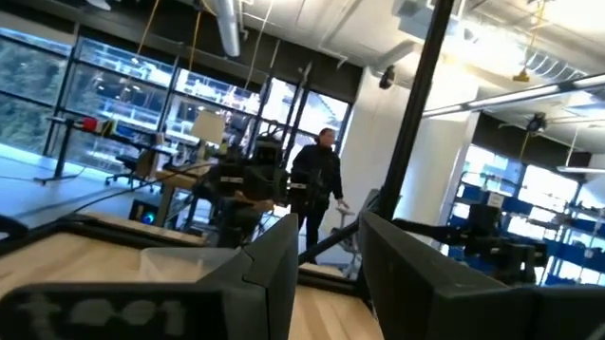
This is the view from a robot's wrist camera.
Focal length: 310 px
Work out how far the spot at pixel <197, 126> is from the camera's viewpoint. Roughly 2.57 m.
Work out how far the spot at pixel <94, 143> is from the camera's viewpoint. Roughly 3.94 m.
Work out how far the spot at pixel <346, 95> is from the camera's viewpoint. Roughly 4.69 m.
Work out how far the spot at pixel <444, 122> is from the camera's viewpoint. Roughly 4.01 m.
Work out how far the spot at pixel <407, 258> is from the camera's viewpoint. Roughly 0.07 m.
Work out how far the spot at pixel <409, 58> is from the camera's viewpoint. Roughly 4.15 m.
